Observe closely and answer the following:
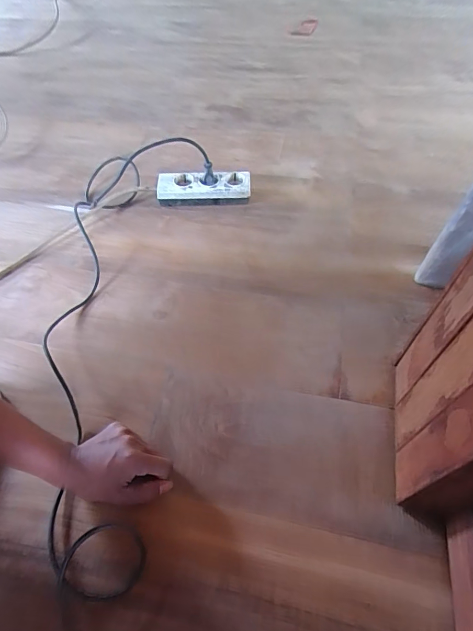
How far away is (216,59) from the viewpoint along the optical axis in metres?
1.206

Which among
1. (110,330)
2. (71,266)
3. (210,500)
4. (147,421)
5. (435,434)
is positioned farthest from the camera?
(71,266)

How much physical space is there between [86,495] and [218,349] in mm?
280

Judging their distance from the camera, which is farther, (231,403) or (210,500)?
(231,403)

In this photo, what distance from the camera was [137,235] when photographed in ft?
2.487

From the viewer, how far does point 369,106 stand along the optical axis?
1.047m

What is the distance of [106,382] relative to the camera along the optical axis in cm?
56.0

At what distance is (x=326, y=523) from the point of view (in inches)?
17.57

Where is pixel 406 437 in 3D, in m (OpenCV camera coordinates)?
(0.206, 0.151, 0.473)

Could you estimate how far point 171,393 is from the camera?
0.546m

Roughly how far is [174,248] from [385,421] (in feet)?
1.548

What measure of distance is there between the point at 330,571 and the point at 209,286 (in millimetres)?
457

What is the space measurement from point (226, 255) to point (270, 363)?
247mm

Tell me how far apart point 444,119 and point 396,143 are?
6.63 inches

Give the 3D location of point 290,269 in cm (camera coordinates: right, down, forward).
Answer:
(9.3, -7.8, 70.1)

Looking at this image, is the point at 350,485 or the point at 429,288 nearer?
the point at 350,485

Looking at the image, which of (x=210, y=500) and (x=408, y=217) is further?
(x=408, y=217)

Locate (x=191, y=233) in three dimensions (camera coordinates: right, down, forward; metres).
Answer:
(-0.093, -0.159, 0.770)

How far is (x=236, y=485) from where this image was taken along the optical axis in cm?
47.2

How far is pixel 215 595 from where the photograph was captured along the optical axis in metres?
0.396

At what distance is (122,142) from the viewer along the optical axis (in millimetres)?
937

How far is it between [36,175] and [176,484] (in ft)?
2.537

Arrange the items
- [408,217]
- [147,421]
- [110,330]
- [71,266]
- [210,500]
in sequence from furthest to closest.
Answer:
[408,217]
[71,266]
[110,330]
[147,421]
[210,500]
